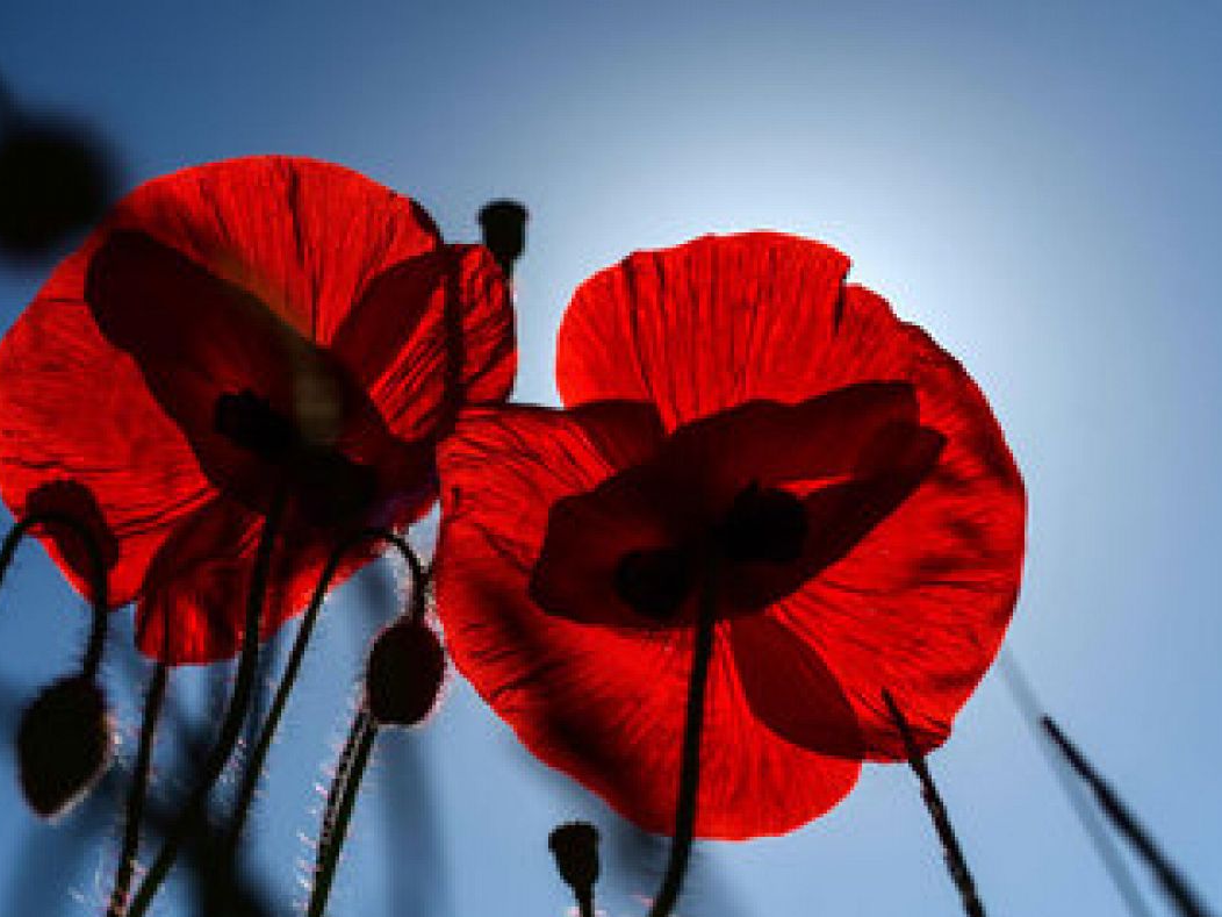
Prompt: How much is the width of the poppy flower head @ (739, 513)? Tell me briefly.
Response: Approximately 2.6 in.

Prompt: What is the longest measurement of the poppy petal @ (595, 665)? Answer in a sentence.
Response: My estimate is 2.4 in.

